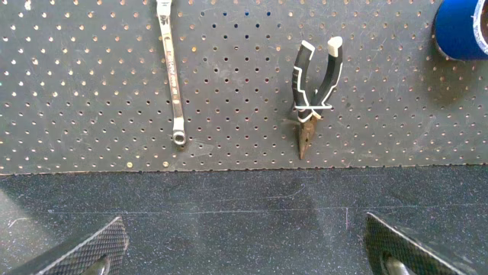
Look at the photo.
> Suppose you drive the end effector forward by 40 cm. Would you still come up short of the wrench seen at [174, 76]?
no
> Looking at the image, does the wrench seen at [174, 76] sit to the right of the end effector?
no
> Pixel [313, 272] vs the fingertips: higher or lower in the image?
lower
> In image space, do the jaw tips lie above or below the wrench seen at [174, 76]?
below
